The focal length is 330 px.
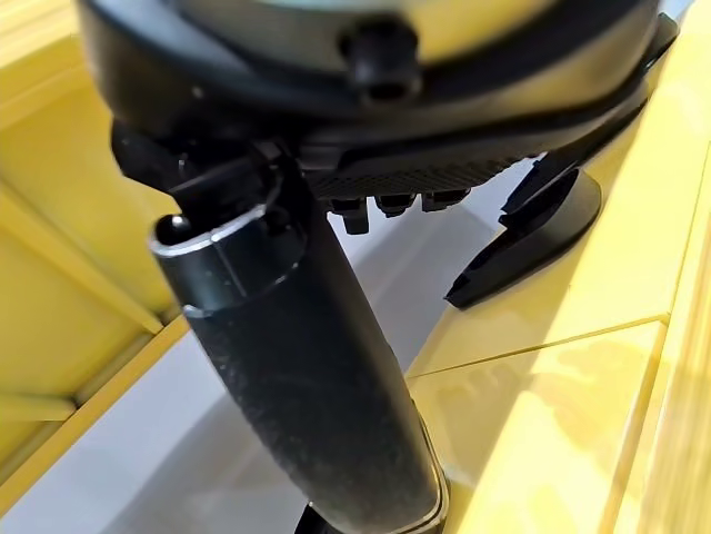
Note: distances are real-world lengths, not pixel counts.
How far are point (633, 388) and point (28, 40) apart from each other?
1.202 ft

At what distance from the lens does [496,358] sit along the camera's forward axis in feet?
1.164

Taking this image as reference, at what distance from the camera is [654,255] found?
0.250m

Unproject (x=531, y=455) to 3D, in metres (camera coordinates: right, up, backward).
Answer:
(0.119, -0.116, -0.221)

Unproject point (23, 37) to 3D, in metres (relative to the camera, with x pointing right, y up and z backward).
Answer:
(-0.158, 0.117, -0.155)

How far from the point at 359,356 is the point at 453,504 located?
25.3 cm

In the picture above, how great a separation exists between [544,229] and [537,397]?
20.4 centimetres

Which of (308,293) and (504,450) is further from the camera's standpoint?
(504,450)

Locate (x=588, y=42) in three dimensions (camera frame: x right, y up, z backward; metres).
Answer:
(0.035, 0.036, -0.049)

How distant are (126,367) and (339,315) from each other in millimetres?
525

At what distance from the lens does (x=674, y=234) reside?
24.7 cm

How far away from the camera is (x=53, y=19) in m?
0.160

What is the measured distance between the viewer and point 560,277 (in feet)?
1.157

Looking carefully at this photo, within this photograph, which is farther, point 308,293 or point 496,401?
point 496,401

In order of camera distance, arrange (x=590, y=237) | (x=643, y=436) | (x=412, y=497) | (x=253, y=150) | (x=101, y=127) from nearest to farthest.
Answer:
(x=253, y=150)
(x=412, y=497)
(x=643, y=436)
(x=101, y=127)
(x=590, y=237)

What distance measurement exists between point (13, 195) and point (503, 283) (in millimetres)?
500

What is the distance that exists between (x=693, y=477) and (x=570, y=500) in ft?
0.190

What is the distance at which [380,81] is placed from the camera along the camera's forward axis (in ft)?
0.153

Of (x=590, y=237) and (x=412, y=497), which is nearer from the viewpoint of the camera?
(x=412, y=497)

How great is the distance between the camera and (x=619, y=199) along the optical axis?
14.16 inches

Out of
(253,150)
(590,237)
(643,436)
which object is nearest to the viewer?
(253,150)

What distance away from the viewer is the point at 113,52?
0.045 metres

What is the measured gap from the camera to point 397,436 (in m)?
0.076
